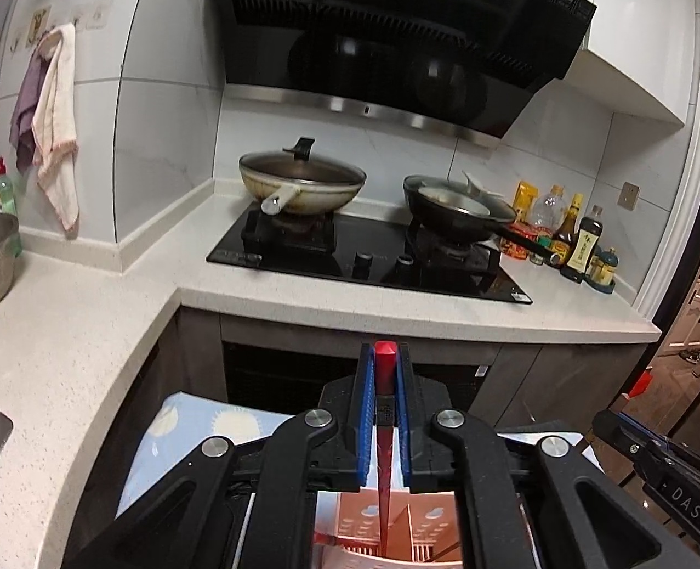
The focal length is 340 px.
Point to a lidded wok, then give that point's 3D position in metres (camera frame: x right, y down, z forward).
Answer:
(302,183), at (-0.102, -0.208, 0.676)

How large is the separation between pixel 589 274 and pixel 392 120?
85.7 centimetres

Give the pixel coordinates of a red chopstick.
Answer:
(384, 419)

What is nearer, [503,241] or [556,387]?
[556,387]

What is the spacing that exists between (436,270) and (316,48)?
672 millimetres

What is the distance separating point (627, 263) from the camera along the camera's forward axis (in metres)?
0.891

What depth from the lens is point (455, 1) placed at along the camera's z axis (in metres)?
0.513

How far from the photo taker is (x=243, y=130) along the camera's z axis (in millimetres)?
970

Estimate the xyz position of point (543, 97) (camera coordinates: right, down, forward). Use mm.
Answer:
(679, -664, 922)

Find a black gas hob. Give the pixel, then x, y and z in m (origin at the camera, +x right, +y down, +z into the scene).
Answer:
(362, 260), at (0.027, -0.052, 0.721)

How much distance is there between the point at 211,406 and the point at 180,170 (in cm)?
63.1

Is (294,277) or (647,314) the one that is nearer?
(294,277)

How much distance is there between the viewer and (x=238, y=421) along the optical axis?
0.399m

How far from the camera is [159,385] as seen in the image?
50.2 centimetres

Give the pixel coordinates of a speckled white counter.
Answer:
[83,348]

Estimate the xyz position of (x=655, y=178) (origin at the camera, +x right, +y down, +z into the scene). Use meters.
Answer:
(1.031, -0.347, 0.747)

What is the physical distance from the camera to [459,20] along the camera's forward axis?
0.551 metres

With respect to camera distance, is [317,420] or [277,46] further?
[277,46]

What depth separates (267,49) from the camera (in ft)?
2.397

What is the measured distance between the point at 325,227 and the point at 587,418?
1086 millimetres

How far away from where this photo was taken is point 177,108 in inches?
25.22

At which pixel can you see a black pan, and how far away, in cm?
(455, 216), 75.0 cm
